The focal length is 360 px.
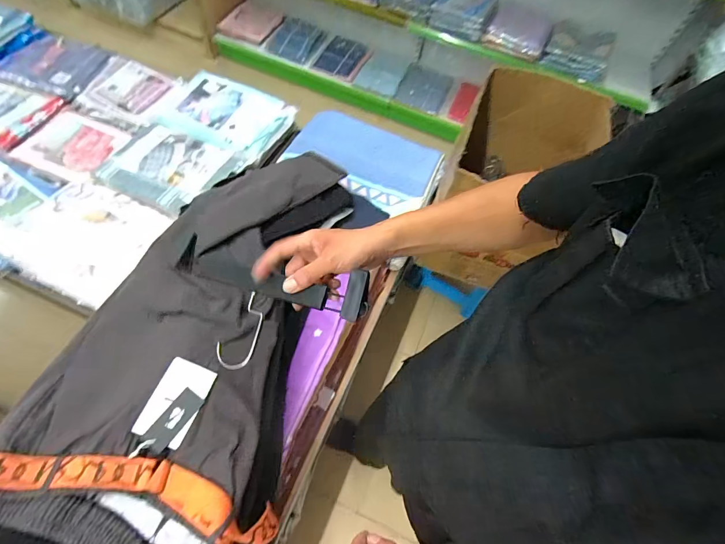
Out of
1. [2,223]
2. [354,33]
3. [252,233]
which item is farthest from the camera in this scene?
[354,33]

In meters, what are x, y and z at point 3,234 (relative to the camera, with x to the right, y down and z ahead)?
(-0.962, -0.101, 0.951)

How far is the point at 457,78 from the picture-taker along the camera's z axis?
2442mm

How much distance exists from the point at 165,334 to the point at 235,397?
6.50 inches

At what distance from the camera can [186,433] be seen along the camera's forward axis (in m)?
0.55

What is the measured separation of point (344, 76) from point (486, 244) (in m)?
2.17

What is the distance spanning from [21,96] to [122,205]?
31.27 inches

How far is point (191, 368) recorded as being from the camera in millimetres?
589

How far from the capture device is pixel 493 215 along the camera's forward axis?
0.44m

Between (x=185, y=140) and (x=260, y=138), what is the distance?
0.24 metres

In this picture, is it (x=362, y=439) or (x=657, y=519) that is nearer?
(x=657, y=519)

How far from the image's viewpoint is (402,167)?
1.21 m

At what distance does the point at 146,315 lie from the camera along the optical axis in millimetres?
631

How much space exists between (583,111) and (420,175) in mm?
575

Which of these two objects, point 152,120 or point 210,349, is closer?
point 210,349

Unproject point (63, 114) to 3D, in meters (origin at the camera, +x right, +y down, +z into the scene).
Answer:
(-1.114, -0.586, 1.325)

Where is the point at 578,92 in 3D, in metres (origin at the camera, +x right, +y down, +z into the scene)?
(0.696, -0.578, 1.146)

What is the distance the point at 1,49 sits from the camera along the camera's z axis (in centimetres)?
143.5

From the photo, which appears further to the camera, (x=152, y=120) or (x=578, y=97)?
(x=152, y=120)

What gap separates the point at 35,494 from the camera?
48.1 centimetres

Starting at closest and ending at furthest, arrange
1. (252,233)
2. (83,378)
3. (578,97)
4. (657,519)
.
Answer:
1. (657,519)
2. (83,378)
3. (252,233)
4. (578,97)

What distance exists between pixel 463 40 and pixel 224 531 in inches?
89.23

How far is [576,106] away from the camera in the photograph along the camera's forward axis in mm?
1172
